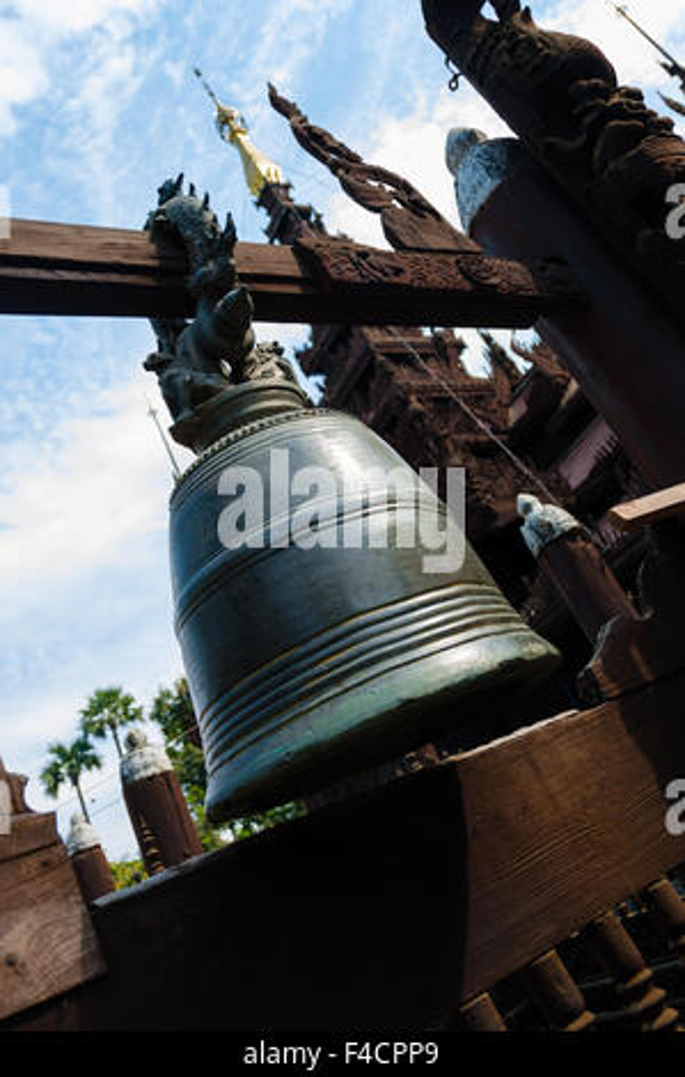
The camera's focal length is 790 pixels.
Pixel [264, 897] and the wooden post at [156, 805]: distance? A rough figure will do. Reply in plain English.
Close to 1.9 metres.

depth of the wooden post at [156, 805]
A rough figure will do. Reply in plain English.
Roughly 3.5 metres.

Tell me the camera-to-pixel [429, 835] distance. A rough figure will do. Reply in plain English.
1.8 metres from the camera.

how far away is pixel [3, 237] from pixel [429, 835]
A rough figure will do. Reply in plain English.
Straight line: 1.8 metres.

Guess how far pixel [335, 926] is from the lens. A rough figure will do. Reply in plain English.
The depth is 1.8 metres.

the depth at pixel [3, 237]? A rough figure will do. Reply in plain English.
The camera is 2.0 metres from pixel [3, 237].

